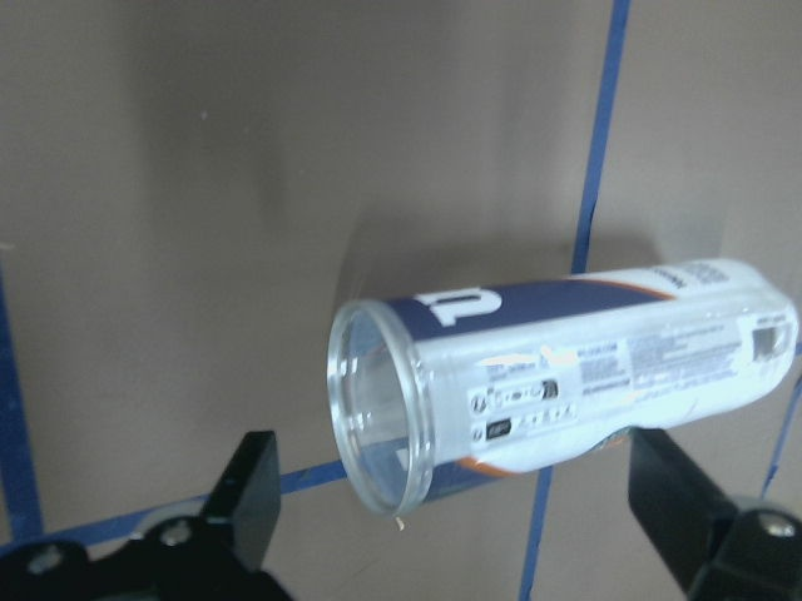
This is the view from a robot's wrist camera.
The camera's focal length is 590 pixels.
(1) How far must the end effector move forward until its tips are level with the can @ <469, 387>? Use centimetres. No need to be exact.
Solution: 4
